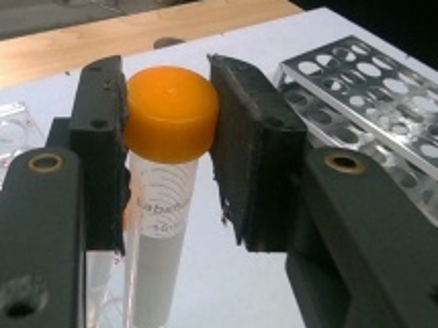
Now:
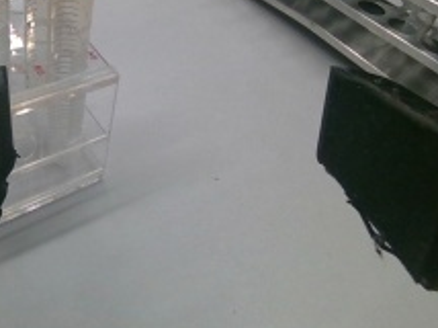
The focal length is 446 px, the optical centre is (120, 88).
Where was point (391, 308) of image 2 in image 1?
out of view
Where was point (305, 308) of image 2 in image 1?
out of view
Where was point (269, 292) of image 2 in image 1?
out of view
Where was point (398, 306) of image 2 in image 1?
out of view
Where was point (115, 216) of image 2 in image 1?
out of view
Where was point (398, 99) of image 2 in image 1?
on the gripper
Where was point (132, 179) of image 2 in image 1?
out of view
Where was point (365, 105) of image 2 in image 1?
on the gripper
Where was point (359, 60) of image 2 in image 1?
hidden
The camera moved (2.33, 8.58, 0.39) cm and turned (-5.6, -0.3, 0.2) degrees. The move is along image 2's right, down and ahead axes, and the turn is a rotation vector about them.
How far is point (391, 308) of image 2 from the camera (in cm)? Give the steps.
In image 1: out of view, so can't triangulate
Depth by eye ≈ 19.8 cm
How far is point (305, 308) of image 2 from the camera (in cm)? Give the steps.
In image 1: out of view, so can't triangulate
Depth by eye ≈ 19.3 cm
